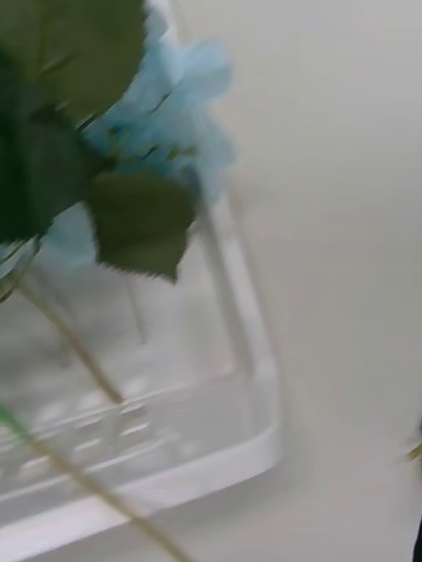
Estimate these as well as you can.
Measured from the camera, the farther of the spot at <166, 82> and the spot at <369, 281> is the spot at <369, 281>.
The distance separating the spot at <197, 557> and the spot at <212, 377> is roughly 11.4 cm.
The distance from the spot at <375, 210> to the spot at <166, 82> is 19.4 cm.
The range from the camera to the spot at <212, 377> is 32.6 cm.
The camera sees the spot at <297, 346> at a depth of 34.8 cm.
